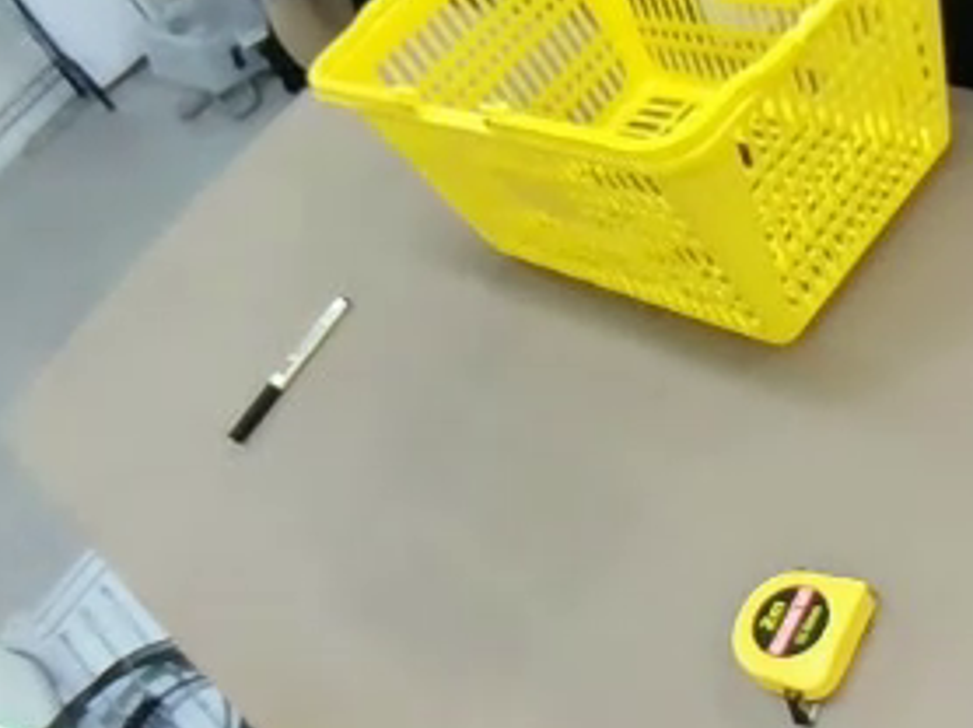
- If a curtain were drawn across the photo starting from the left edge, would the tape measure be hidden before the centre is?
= no
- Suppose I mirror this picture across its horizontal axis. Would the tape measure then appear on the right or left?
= right
